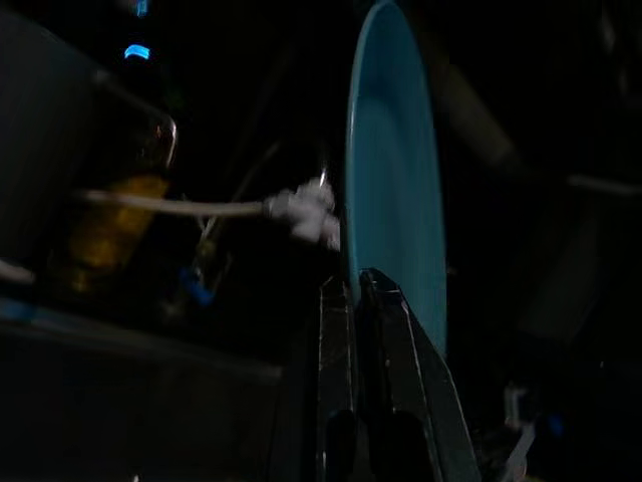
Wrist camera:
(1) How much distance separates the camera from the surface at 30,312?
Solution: about 0.398 meters
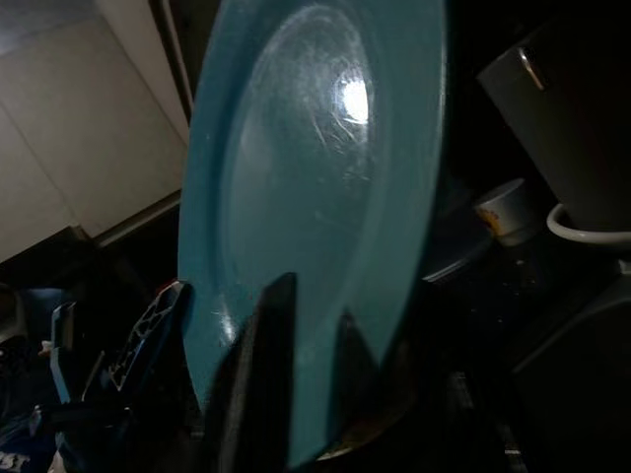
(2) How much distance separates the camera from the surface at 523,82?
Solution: about 0.376 meters
